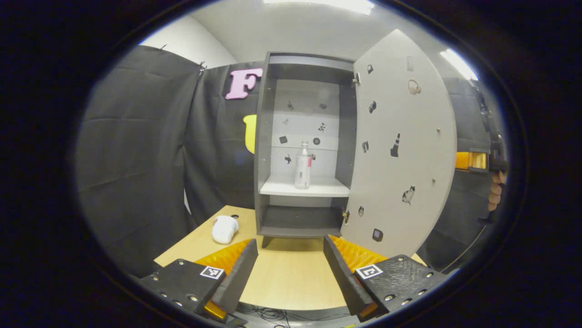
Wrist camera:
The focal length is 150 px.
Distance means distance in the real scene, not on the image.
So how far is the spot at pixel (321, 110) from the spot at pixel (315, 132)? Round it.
6 in.
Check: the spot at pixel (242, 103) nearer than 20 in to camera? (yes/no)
No.
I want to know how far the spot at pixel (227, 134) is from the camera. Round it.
38 in.
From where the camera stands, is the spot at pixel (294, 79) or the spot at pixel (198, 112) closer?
The spot at pixel (294, 79).
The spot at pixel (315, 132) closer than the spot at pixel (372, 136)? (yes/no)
No.
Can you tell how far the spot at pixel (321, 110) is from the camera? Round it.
30 in.
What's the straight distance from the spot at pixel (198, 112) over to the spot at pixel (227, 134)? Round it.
14 in.
